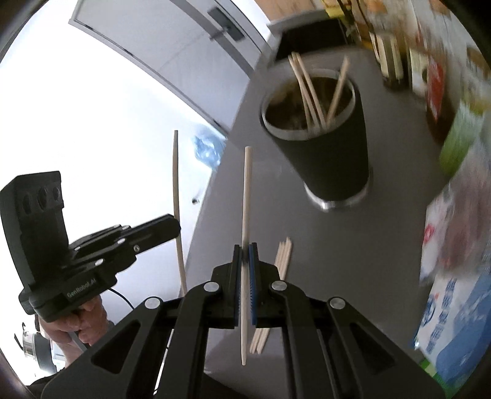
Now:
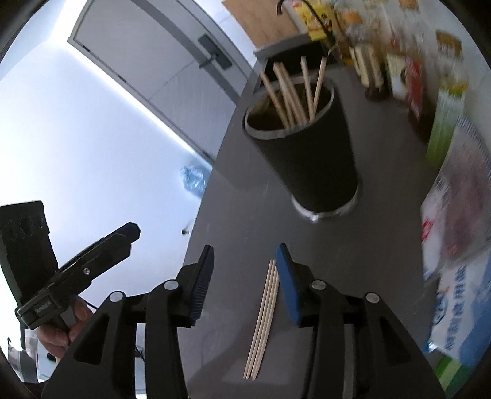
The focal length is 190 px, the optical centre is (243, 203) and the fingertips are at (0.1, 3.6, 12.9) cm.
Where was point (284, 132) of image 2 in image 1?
[303, 134]
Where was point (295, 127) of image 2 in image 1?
[314, 131]
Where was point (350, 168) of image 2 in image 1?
[364, 163]
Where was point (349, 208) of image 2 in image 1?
[359, 199]
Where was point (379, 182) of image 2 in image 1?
[390, 176]
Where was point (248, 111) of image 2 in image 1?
[264, 101]
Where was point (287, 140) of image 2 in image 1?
[305, 142]
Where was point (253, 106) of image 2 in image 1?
[271, 98]
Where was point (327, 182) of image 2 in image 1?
[340, 178]
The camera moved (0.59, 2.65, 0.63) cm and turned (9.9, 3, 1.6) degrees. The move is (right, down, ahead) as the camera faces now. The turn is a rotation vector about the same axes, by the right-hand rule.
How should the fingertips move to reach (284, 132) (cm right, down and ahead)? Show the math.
Match in image 1: (303, 134)
Lens distortion: small
Corrected for the turn = (303, 134) rotated by (-9.9, -3, -1.6) degrees = (288, 169)
Parallax in y = 169 - 132 = 37 px
Pixels from centre = 169 - 203 = -34 px
Depth = (focal length × move down - pixels from centre × move ahead) / parallax = (190 × 2.65 - (-34) × 0.63) / 37 = (503.5 - (-21.42)) / 37 = 524.92 / 37 = 14.2 cm
Right of the camera ≈ 3.4 cm
Down from the camera ≈ -5.8 cm
From the fingertips = (right, down, depth) - fingertips = (3.4, -5.8, 14.2) - (0.1, 3.6, 12.9) = (3.3, -9.4, 1.3) cm
Between the fingers? no
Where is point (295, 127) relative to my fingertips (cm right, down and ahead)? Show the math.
Match in image 1: (314, 131)
Lens distortion: significant, but it mostly cancels in the depth
Corrected for the turn = (314, 131) rotated by (-9.9, -3, -1.6) degrees = (298, 166)
Parallax in y = 166 - 127 = 39 px
Pixels from centre = 166 - 203 = -37 px
Depth = (focal length × move down - pixels from centre × move ahead) / parallax = (190 × 2.65 - (-37) × 0.63) / 39 = (503.5 - (-23.31)) / 39 = 526.81 / 39 = 13.5 cm
Right of the camera ≈ 4.1 cm
Down from the camera ≈ -5.9 cm
From the fingertips = (right, down, depth) - fingertips = (4.1, -5.9, 13.5) - (0.1, 3.6, 12.9) = (4.0, -9.5, 0.6) cm
Between the fingers? no
